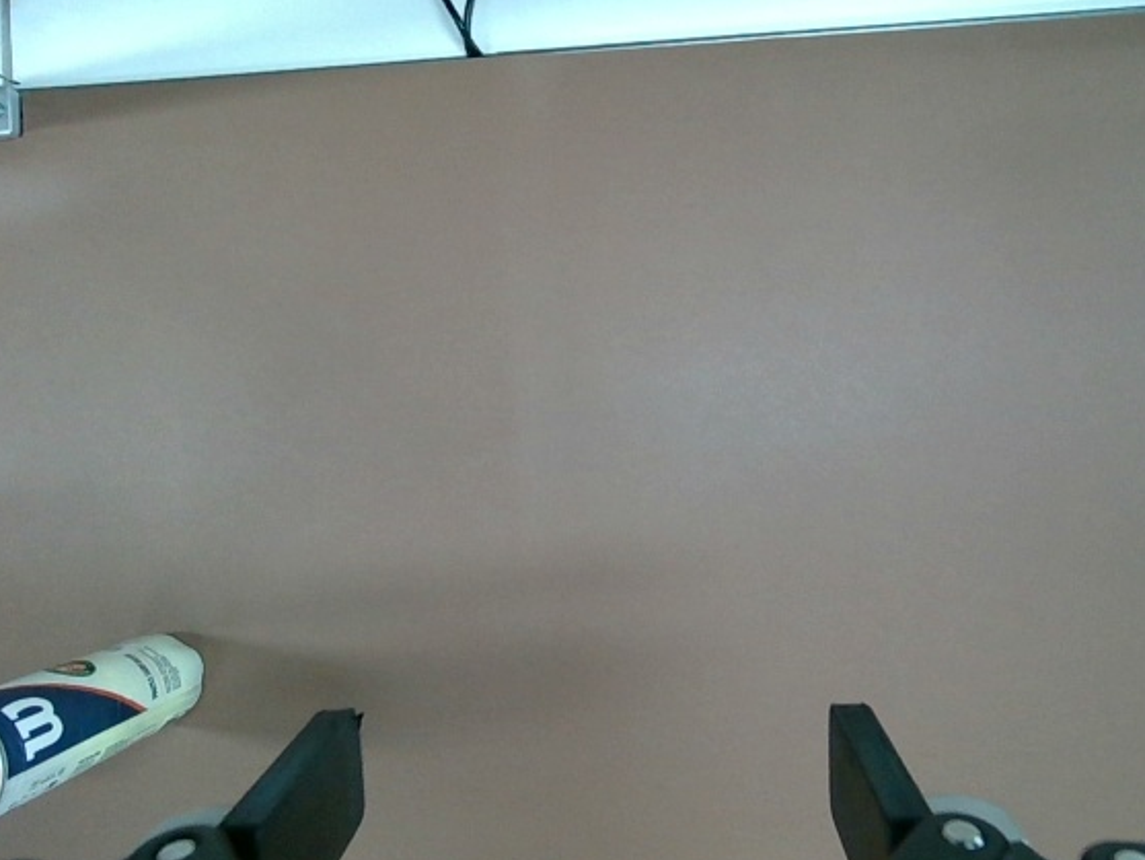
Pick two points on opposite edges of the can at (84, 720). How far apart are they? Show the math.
Actual size ≈ 6.8 cm
Opposite edges: (55, 665), (104, 759)
Apparent size = sqrt((104 - 55)^2 + (759 - 665)^2) = 106 px
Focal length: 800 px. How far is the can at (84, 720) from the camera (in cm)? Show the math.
Depth = focal length * actual size / apparent size = 800 * 6.8 / 106 = 51.3 cm
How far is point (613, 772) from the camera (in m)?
0.639
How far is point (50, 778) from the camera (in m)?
0.466
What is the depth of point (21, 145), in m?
0.669
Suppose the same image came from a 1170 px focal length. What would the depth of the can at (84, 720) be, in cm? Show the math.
Depth = focal length * actual size / apparent size = 1170 * 6.8 / 106 = 75.1 cm
